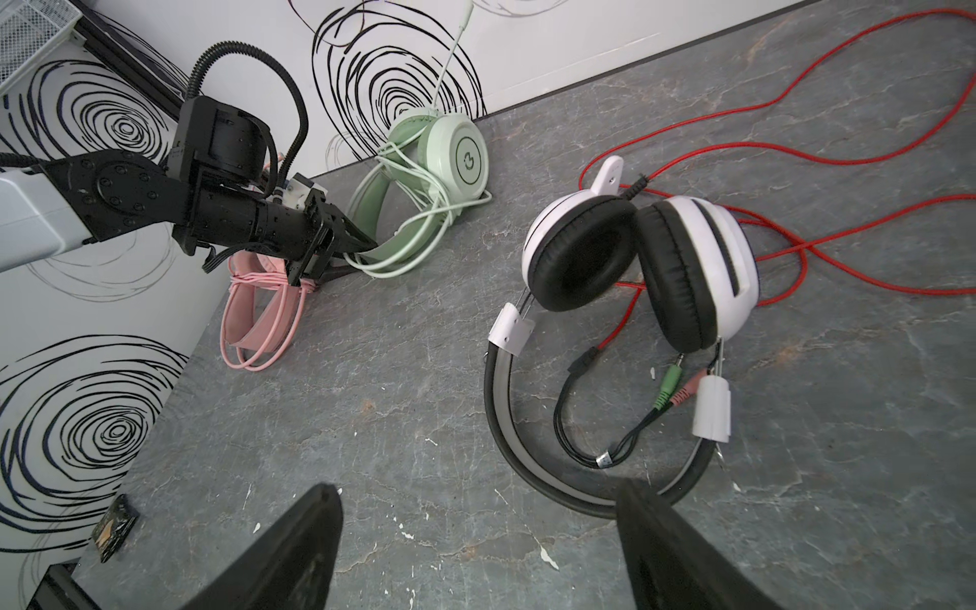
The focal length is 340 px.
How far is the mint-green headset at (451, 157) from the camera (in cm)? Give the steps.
True size ≈ 13.7 cm
Edges: (394, 123), (486, 179)
Apparent size = √((486 − 394)² + (179 − 123)²) = 108 px
Distance = focal length × true size / apparent size = 340 × 13.7 / 108 = 43.1 cm
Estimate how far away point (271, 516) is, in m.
0.378
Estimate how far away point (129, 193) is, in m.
0.284
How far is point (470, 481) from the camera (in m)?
0.296
